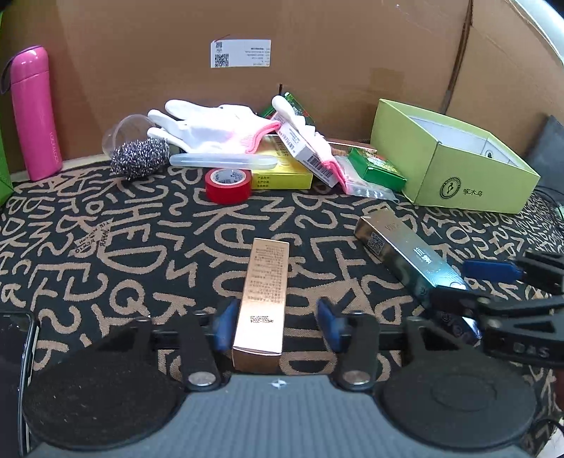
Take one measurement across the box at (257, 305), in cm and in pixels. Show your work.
Actual size ≈ 2.3 cm
Edges: (241, 303), (284, 309)
Size in pixels = √((284 − 241)² + (309 − 303)²) = 43 px
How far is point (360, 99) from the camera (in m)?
0.36
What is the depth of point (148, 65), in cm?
25.7
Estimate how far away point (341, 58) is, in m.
0.31
